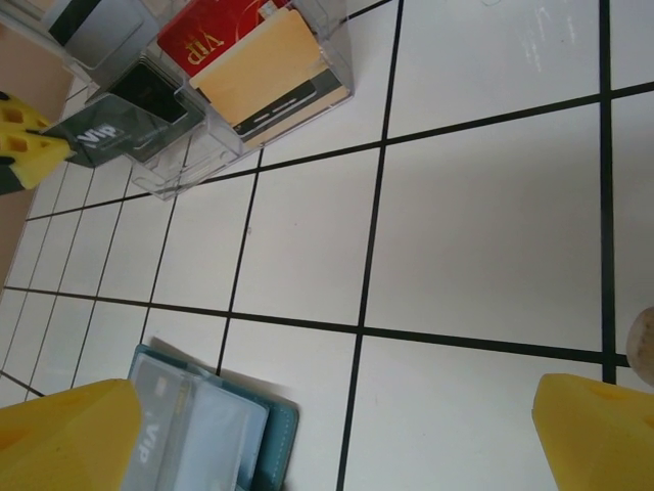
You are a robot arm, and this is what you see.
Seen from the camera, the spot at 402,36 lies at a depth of 231 mm.
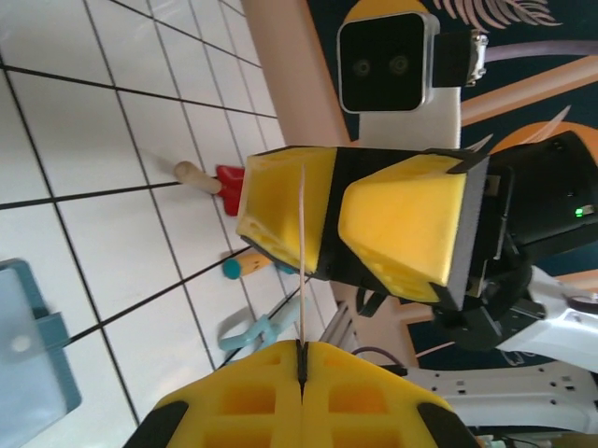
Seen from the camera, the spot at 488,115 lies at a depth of 645 mm.
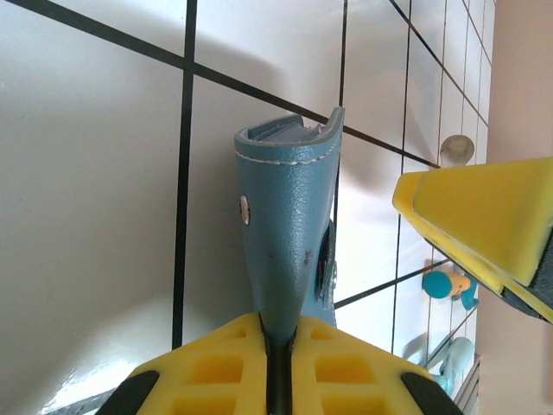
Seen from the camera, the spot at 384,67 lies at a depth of 230 mm.
